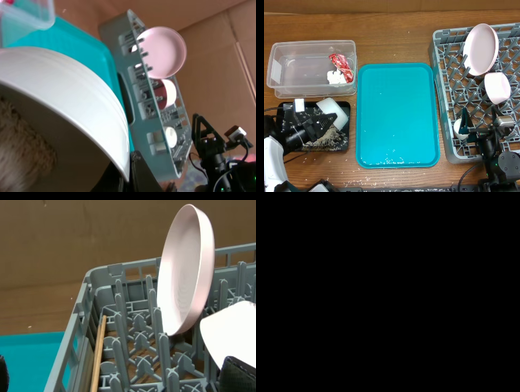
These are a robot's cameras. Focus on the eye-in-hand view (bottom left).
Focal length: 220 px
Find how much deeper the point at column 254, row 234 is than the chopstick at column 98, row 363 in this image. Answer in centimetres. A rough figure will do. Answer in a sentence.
How much farther the point at column 254, row 234 is than the chopstick at column 98, row 363 from the camera: 25 cm.

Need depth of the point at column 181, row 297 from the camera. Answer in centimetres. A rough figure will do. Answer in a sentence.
Measured from the camera, the point at column 181, row 297 is 34 cm away.

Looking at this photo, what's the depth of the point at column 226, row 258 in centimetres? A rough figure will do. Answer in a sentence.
From the lens, the point at column 226, row 258 is about 42 cm away.

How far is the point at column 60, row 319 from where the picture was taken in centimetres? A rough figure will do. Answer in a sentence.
In camera coordinates, the point at column 60, row 319 has a depth of 48 cm.

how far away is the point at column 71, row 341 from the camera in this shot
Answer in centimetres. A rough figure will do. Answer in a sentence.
The scene depth at the point at column 71, row 341 is 25 cm.

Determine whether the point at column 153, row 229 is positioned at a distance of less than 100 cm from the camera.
yes

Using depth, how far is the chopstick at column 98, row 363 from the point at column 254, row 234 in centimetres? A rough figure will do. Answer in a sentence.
A string stretched from the chopstick at column 98, row 363 to the point at column 254, row 234 would measure 49 cm.

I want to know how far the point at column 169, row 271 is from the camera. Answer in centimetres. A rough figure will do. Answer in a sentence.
The distance from the camera to the point at column 169, row 271 is 39 cm.

